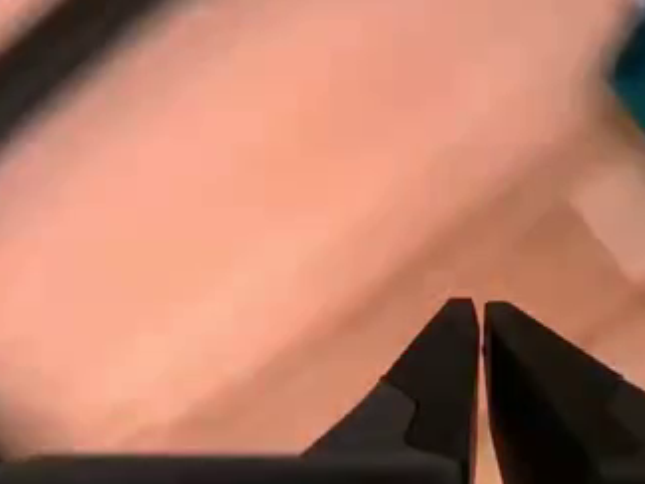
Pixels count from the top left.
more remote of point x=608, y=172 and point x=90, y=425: point x=90, y=425
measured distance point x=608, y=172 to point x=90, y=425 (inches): 8.5
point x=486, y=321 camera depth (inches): 3.7
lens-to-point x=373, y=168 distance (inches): 9.1
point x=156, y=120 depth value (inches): 9.5
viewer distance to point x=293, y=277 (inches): 9.6
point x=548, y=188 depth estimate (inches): 8.8
